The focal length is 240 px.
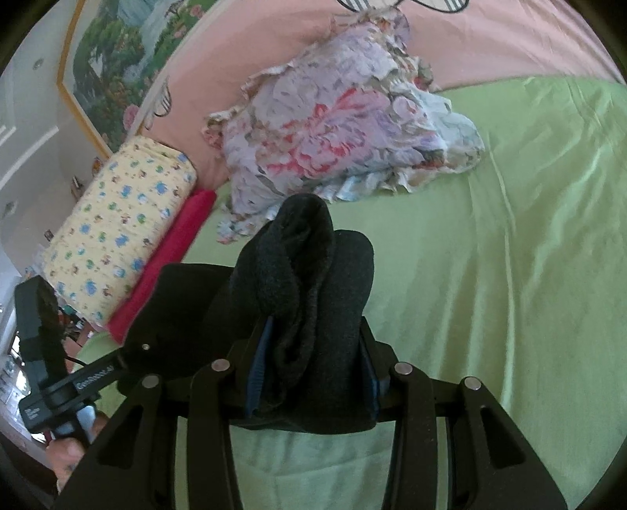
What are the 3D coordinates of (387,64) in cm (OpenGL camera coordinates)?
(9.9, 25.2, -22.5)

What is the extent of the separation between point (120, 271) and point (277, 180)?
16.69 inches

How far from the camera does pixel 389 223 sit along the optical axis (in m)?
0.236

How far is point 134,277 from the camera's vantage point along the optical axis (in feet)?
1.509

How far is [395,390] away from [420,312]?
0.108 meters

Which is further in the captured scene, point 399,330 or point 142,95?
point 142,95

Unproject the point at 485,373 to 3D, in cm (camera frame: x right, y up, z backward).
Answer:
(10.4, -6.9, -10.4)

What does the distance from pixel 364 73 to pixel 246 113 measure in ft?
0.712

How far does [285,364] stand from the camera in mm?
92

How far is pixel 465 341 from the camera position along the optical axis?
127 millimetres

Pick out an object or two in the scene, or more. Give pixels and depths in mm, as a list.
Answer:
- pants (314, 283): 110 mm

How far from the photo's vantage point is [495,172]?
0.182 metres

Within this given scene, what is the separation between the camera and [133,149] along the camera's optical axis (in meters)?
0.511

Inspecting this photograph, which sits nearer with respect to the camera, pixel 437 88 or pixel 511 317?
pixel 511 317

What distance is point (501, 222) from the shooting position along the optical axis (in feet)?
0.514

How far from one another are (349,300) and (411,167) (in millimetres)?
220

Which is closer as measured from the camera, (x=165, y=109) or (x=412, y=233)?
(x=412, y=233)

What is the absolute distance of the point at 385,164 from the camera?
0.872 feet
